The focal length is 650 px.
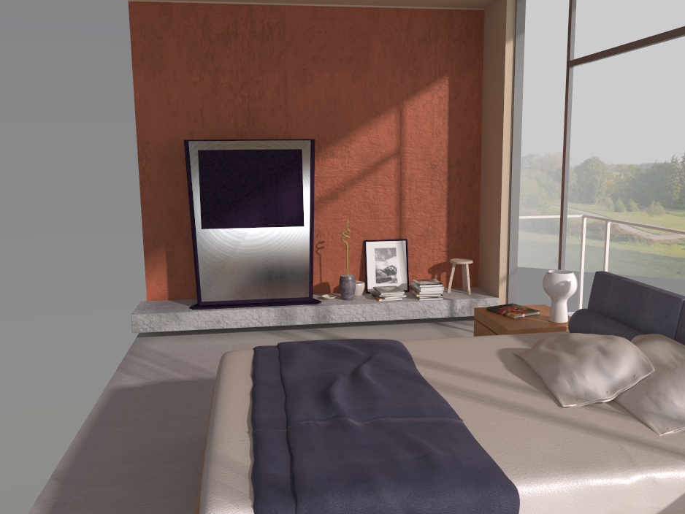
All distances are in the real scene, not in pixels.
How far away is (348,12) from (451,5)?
1.03m

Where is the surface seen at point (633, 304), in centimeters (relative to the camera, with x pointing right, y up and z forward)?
(163, -27, 361)

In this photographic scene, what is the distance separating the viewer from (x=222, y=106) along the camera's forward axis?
6373 mm

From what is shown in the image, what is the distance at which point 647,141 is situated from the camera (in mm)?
20792

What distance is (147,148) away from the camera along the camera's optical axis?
633 cm

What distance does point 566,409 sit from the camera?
112 inches

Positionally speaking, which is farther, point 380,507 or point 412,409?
point 412,409

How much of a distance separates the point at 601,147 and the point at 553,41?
3.92 metres

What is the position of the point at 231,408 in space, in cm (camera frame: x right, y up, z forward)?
(-50, -68, 292)

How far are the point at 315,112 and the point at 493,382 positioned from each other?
4.03 metres

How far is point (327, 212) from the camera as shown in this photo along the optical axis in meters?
6.67

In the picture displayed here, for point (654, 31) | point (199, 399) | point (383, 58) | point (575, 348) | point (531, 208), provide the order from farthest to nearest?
point (531, 208)
point (654, 31)
point (383, 58)
point (199, 399)
point (575, 348)

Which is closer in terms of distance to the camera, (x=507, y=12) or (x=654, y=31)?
(x=507, y=12)

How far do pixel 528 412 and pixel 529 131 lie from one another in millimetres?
21293

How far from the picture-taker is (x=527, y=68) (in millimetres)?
22441

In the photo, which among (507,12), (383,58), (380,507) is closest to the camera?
(380,507)

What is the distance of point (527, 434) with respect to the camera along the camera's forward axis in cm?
259

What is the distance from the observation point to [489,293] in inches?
264

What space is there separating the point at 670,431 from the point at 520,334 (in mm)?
1500

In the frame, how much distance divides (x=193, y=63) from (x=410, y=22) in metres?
2.18

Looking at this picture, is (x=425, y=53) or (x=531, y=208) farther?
(x=531, y=208)

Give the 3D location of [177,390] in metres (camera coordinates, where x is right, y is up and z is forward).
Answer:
(-1.22, -0.98, 4.77)

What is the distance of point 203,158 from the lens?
6.03m
